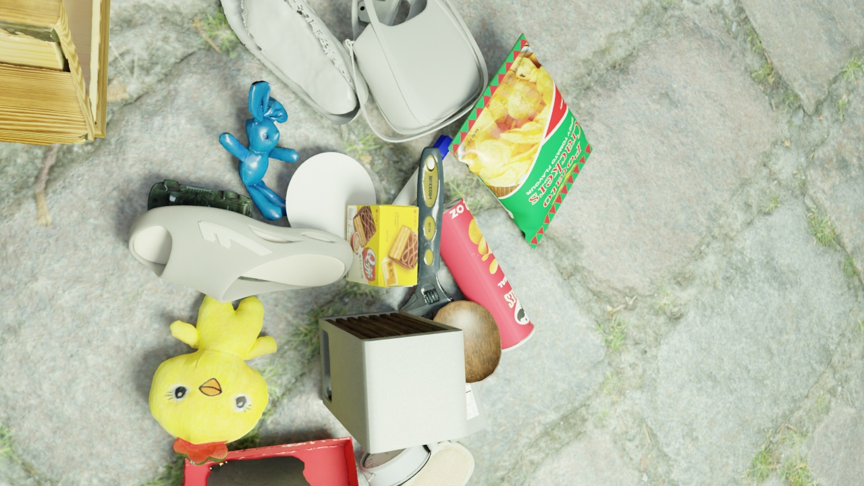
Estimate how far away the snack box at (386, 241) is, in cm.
81.9
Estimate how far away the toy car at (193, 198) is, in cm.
76.0
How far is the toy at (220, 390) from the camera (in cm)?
75.0
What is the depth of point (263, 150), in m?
0.743
